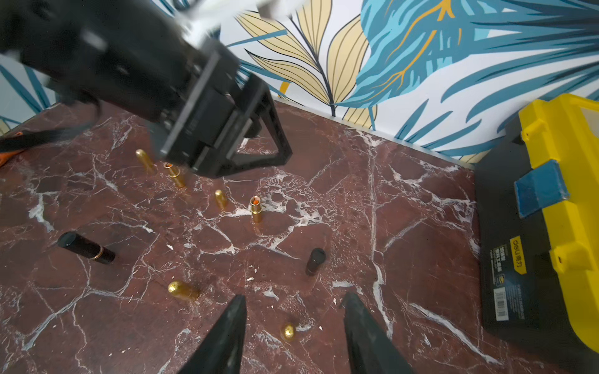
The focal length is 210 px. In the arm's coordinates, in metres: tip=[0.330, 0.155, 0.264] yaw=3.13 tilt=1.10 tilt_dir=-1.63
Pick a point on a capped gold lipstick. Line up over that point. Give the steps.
Capped gold lipstick: at (289, 331)
Spot straight below the gripper: (280, 335)
Gap right in the image ~ 0.009 m
Gap up in the image ~ 0.001 m
Image right, in the arm's axes = (cos(yaw), sin(yaw)) = (cos(3.13), sin(3.13)) = (-1.000, 0.012)
Image up, in the arm's axes = (-sin(yaw), cos(yaw)) = (-0.012, -1.000)
Move = gap right * image right + gap up * image up = 0.009 * (-1.000, 0.012) + 0.001 * (-0.012, -1.000) = (-0.009, -0.001) m
Goal = tip + move = (0.330, 0.155) + (-0.009, -0.001) = (0.321, 0.154) m
Length of the move = sqrt((-0.009)**2 + (-0.001)**2) = 0.009 m
Lined up already (within 0.02 m)? 0.009 < 0.02, so yes
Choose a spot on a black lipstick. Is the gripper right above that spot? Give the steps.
Black lipstick: at (86, 248)
Spot straight below the gripper: (280, 335)
Gap right in the image ~ -0.268 m
Gap up in the image ~ 0.087 m
Image right, in the arm's axes = (cos(yaw), sin(yaw)) = (cos(3.13), sin(3.13)) = (-1.000, 0.012)
Image up, in the arm's axes = (-sin(yaw), cos(yaw)) = (-0.012, -1.000)
Move = gap right * image right + gap up * image up = -0.268 * (-1.000, 0.012) + 0.087 * (-0.012, -1.000) = (0.267, -0.090) m
Goal = tip + move = (0.330, 0.155) + (0.267, -0.090) = (0.597, 0.065) m
Length of the move = sqrt(0.267**2 + (-0.090)**2) = 0.282 m
Lined up (within 0.02 m)? 0.282 >= 0.02, so no
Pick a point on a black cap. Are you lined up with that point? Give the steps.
Black cap: at (315, 262)
Spot straight below the gripper: (280, 335)
Gap right in the image ~ 0.042 m
Gap up in the image ~ 0.072 m
Image right, in the arm's axes = (cos(yaw), sin(yaw)) = (cos(3.13), sin(3.13)) = (-1.000, 0.012)
Image up, in the arm's axes = (-sin(yaw), cos(yaw)) = (-0.012, -1.000)
Move = gap right * image right + gap up * image up = 0.042 * (-1.000, 0.012) + 0.072 * (-0.012, -1.000) = (-0.043, -0.071) m
Goal = tip + move = (0.330, 0.155) + (-0.043, -0.071) = (0.287, 0.084) m
Length of the move = sqrt((-0.043)**2 + (-0.071)**2) = 0.083 m
Lined up (within 0.02 m)? 0.083 >= 0.02, so no
